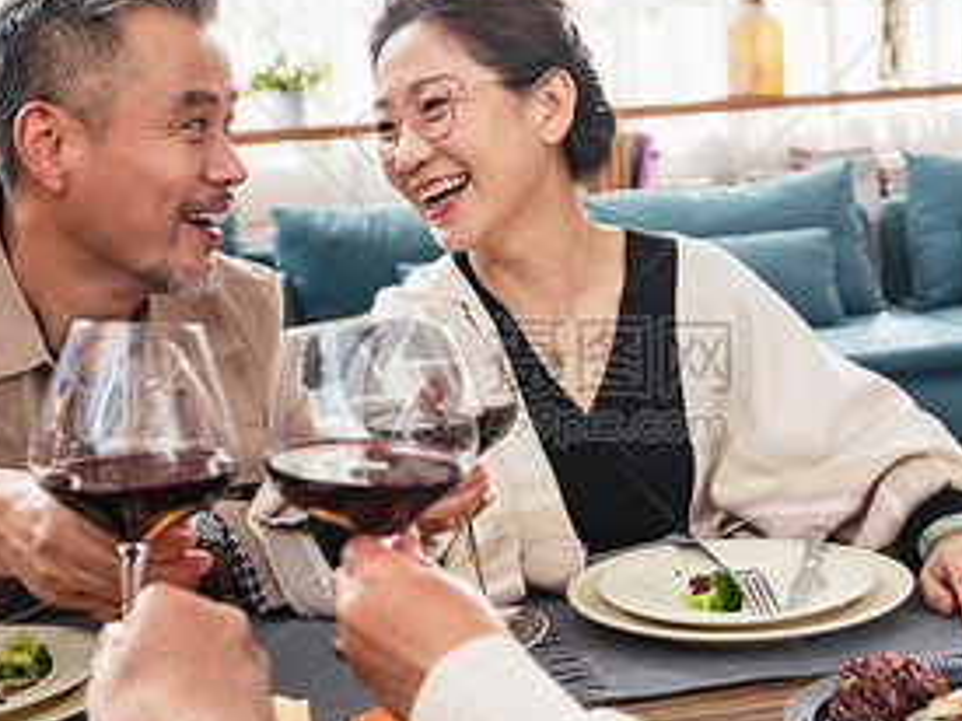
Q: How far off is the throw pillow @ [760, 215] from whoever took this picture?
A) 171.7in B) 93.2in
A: A
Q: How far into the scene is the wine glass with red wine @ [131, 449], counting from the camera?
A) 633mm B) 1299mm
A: B
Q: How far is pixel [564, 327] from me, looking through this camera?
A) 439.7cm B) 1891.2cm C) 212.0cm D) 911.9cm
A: C
